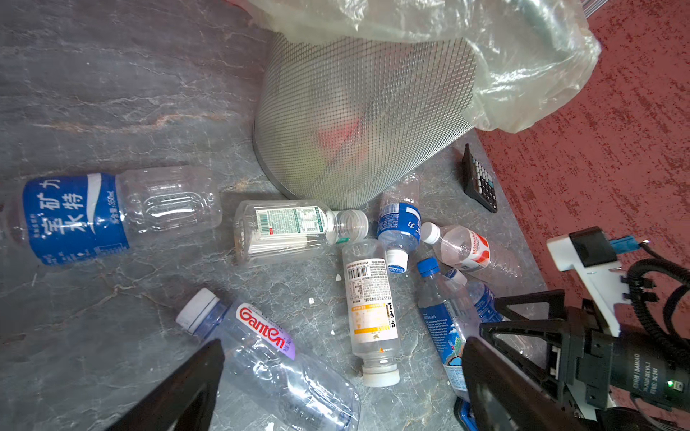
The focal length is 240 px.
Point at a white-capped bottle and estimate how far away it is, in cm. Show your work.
Location: (375, 336)
Endpoints: (348, 315), (396, 310)
Apparent span = sqrt((396 - 348)^2 + (315 - 310)^2) = 48 px
True span ≈ 5.5 cm
Depth = focal length * true span / apparent span = 240 * 5.5 / 48 = 27.5 cm
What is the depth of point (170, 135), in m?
0.289
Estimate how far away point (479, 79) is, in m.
0.142
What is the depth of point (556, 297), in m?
0.302
